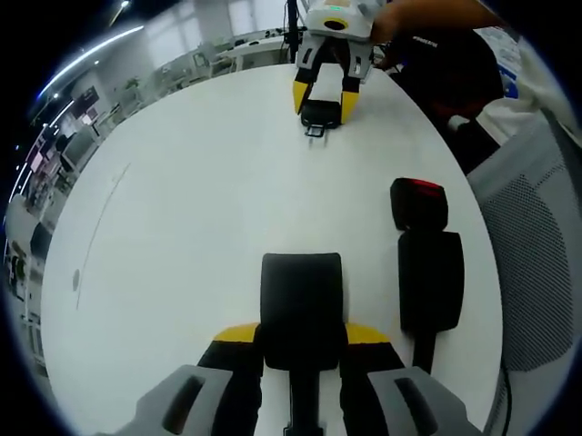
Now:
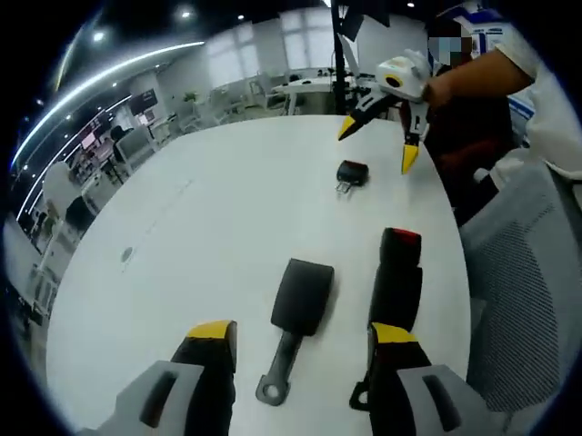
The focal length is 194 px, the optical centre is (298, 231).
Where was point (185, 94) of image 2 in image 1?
[126, 81]
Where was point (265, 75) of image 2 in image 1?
[208, 45]
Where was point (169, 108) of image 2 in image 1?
[112, 100]
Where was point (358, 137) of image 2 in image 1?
[319, 81]
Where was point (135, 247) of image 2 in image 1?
[82, 269]
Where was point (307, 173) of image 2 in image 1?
[265, 122]
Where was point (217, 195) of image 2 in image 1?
[154, 175]
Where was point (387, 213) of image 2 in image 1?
[384, 159]
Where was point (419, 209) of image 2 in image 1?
[419, 152]
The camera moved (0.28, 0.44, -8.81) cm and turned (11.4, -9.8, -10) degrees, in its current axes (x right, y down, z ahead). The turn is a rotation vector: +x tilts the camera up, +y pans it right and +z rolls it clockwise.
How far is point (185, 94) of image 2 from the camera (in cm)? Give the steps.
Same point in image 1: (126, 81)
Lens distortion: too large to triangulate
Depth ≈ 280.6 cm
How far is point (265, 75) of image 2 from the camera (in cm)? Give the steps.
Same point in image 1: (208, 45)
Lens distortion: too large to triangulate
Depth ≈ 275.2 cm
